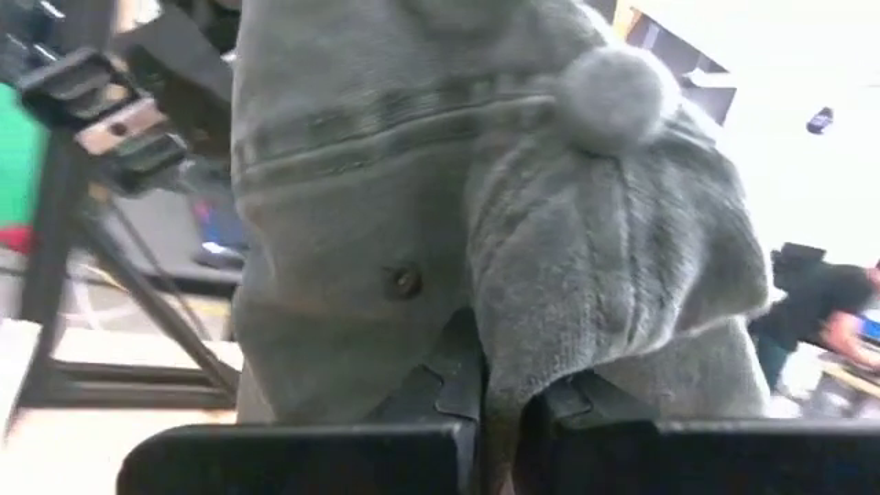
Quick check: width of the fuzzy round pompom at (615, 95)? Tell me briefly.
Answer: The fuzzy round pompom at (615, 95) is approximately 2.3 centimetres in width.
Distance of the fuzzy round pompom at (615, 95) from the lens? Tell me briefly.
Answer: The z-distance from the camera to the fuzzy round pompom at (615, 95) is 8.4 centimetres.
